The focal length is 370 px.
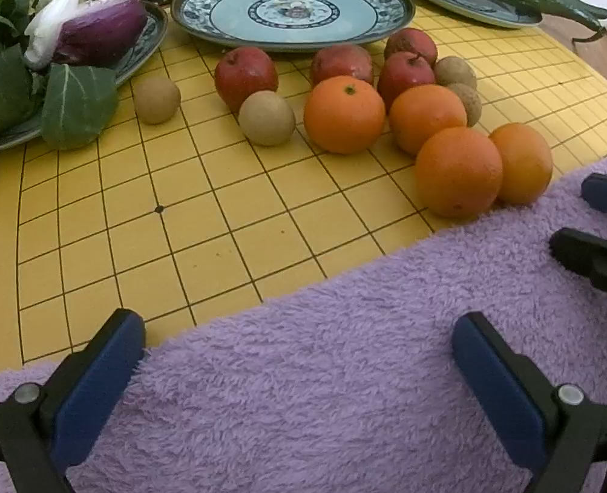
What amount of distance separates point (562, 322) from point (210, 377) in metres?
0.125

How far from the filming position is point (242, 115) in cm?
15.1

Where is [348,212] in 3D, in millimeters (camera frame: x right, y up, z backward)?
(18, 13, -145)

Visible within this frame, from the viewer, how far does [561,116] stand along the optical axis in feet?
0.625

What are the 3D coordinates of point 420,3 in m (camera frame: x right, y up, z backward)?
(0.108, 0.215, -0.269)

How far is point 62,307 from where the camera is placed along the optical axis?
0.118 m

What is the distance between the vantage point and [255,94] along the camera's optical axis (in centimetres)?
15.0

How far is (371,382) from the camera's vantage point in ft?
0.343

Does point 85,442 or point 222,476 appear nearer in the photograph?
point 85,442

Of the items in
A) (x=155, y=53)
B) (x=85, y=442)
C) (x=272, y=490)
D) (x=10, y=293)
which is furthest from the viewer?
(x=155, y=53)

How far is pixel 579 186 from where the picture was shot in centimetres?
14.8

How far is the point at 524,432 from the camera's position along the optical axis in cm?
6.3

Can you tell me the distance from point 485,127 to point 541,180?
58mm

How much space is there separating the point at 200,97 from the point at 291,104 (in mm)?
50

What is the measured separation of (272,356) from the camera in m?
0.108

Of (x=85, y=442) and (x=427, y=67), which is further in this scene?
(x=427, y=67)

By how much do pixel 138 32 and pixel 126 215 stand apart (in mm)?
116

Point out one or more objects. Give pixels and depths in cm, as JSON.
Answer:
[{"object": "empty blue patterned plate", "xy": [291, 4], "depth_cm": 24.0}, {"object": "yellow grid board", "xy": [191, 231], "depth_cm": 13.9}, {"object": "purple towel", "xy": [313, 430], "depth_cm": 9.7}, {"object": "purple cabbage", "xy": [101, 32], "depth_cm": 14.8}]
